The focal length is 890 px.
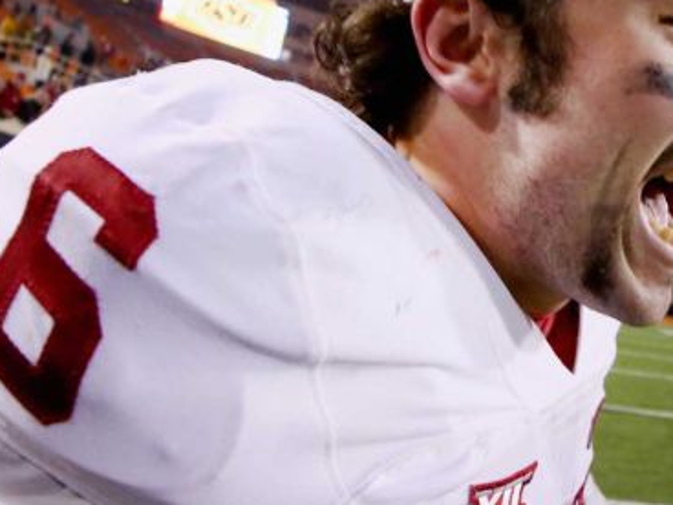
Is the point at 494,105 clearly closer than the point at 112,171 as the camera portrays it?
No

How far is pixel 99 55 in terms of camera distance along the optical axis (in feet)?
107

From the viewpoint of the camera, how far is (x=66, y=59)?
79.4 feet

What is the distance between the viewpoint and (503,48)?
45.8 inches

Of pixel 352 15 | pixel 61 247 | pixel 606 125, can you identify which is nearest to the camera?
pixel 61 247

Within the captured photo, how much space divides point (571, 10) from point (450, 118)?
0.75 ft

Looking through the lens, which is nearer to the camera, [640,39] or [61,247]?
[61,247]

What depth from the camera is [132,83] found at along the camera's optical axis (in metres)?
0.98

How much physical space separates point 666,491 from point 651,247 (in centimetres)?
449

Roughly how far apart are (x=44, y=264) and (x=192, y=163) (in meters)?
0.15

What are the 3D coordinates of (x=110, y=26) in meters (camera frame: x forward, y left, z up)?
(40.41, 9.40, 9.79)

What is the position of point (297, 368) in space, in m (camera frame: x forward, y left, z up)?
(0.89, 0.03, -0.11)

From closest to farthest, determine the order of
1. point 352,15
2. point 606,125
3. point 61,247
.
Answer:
point 61,247 → point 606,125 → point 352,15

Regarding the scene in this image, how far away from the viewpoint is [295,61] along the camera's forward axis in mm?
46353

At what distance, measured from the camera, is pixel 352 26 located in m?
1.49

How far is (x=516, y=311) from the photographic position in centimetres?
114

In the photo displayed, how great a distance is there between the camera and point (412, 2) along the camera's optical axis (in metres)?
1.32

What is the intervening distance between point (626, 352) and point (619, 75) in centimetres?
1207

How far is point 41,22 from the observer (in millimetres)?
29439

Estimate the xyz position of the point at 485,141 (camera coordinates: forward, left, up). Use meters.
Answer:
(1.17, -0.20, 0.15)

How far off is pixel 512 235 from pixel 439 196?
0.12m

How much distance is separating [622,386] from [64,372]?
880 cm
